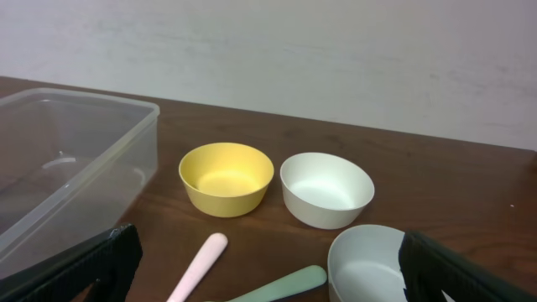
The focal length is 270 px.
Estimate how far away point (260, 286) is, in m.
0.261
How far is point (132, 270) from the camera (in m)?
0.094
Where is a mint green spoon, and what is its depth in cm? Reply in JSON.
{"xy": [308, 278], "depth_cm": 26.6}
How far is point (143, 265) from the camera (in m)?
0.265
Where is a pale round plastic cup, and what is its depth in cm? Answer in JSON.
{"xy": [327, 185], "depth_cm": 38.3}
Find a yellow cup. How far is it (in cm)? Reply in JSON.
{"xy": [226, 170], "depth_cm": 38.8}
